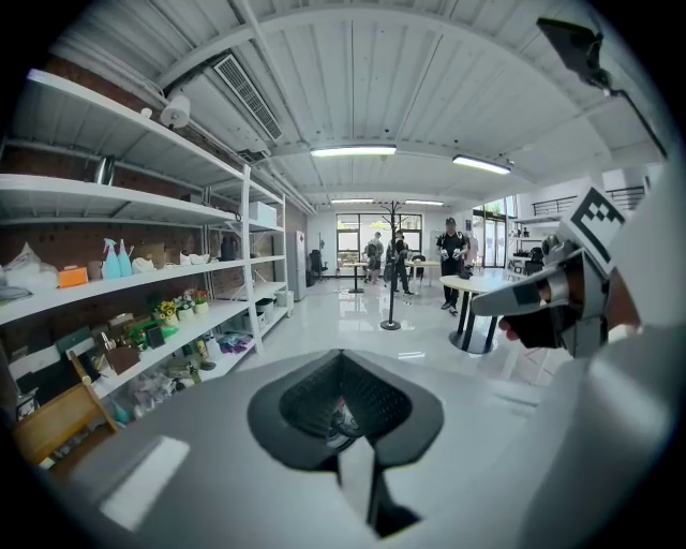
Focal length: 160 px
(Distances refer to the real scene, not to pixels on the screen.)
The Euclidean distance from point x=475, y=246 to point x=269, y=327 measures 726 cm.
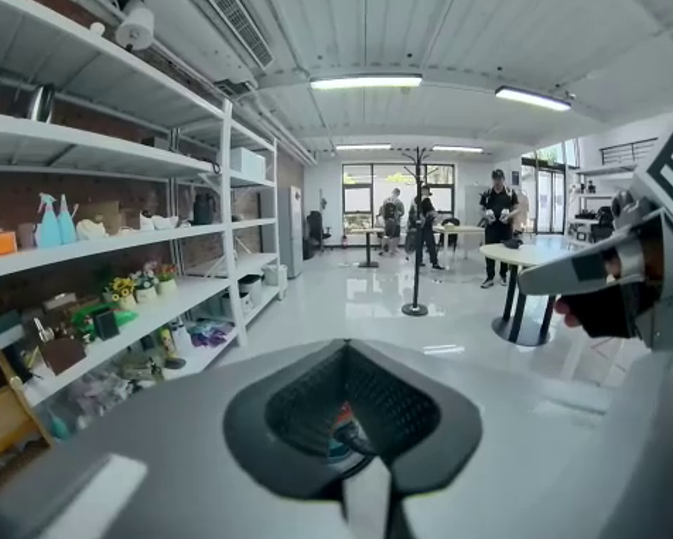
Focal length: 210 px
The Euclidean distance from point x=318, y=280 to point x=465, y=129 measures 421 cm.
